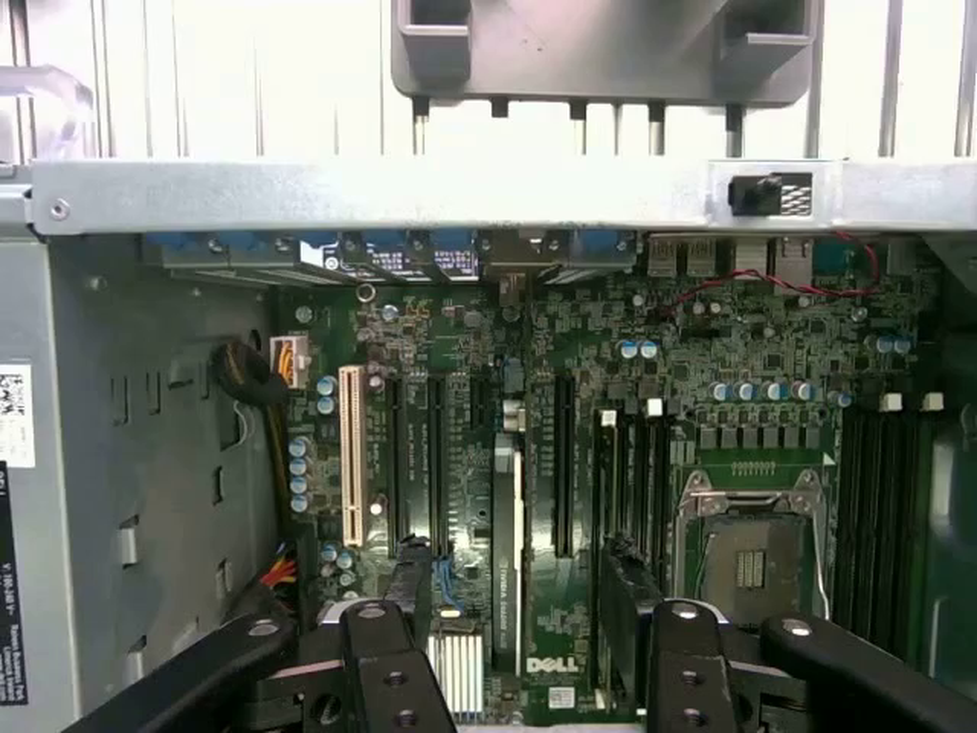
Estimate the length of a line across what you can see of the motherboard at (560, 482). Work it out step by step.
Real size ~ 29.3 cm
Edge pixels: (290, 498), (885, 465)
Size in pixels = sqrt((885 - 290)**2 + (498 - 465)**2) = 596 px
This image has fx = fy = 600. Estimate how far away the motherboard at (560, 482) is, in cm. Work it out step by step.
Distance from the camera = focal length * real size / size in pixels = 600 * 29.3 / 596 = 29.5 cm
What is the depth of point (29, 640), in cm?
15.3
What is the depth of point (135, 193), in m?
0.14
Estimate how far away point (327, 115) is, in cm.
30.1
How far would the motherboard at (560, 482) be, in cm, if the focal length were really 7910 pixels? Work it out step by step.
Distance from the camera = focal length * real size / size in pixels = 7910 * 29.3 / 596 = 388.9 cm
